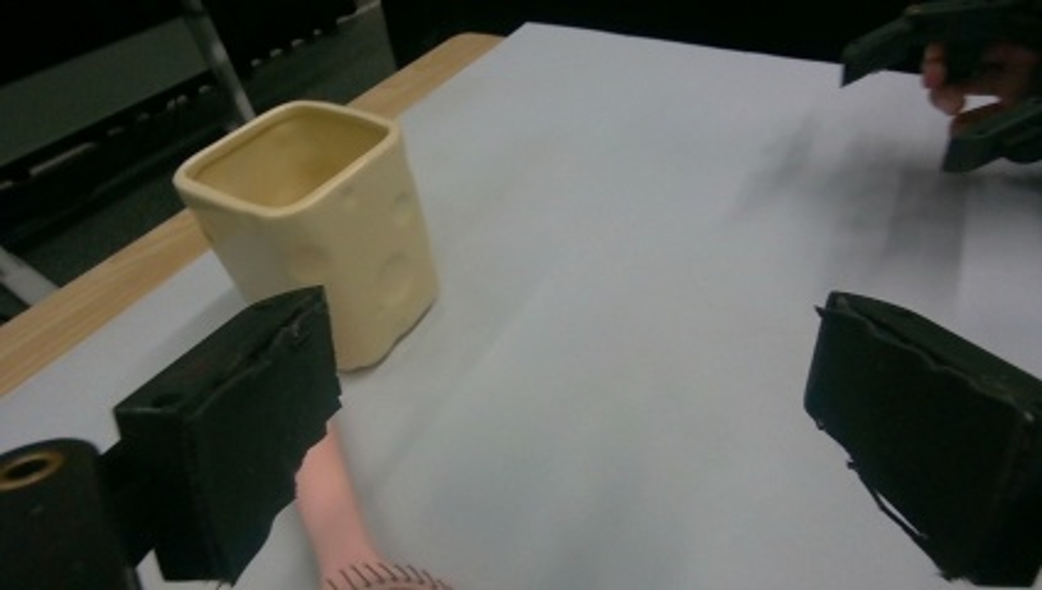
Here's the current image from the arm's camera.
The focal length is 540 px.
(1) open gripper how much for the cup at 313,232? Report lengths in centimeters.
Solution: roughly 10.3 cm
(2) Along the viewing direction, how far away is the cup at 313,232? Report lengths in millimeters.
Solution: It's roughly 219 mm from the lens.
